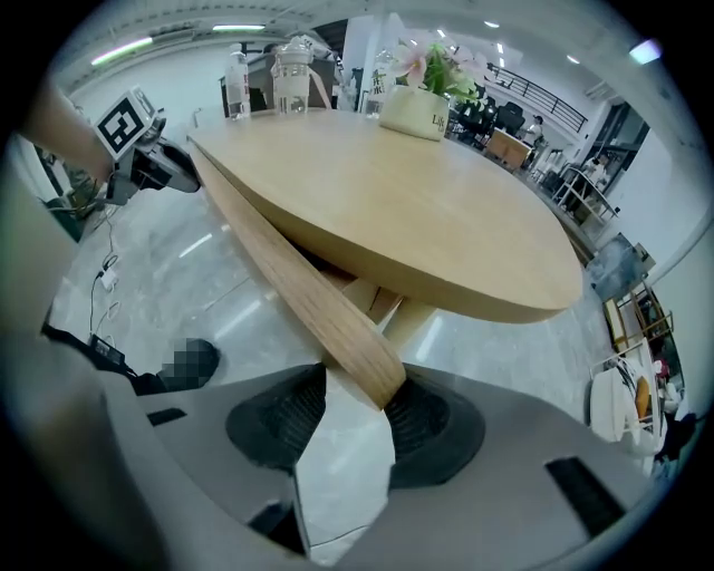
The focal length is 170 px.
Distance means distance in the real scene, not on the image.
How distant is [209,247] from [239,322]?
16.67 inches

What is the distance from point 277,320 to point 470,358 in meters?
0.631

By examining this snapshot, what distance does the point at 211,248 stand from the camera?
1.936 ft

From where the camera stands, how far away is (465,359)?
18.35 inches

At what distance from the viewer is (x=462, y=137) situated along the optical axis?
2401 millimetres

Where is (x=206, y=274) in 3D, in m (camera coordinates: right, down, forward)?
(-0.571, -0.025, 0.519)

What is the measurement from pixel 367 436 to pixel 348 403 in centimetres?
10.1

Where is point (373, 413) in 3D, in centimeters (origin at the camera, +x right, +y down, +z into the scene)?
(4.2, 34.0, 36.9)

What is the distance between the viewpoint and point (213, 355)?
0.358 m

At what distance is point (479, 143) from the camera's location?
2447mm

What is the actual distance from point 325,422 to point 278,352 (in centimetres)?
22.0

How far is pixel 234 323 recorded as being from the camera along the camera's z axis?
443 millimetres

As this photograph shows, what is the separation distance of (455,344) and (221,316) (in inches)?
30.17

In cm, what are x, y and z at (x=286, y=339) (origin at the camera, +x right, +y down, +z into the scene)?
(-20.1, 16.6, 44.7)

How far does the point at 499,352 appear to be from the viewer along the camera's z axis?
1.598 feet

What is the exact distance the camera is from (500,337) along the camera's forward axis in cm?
52.2

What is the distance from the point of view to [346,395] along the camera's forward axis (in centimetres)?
38.7
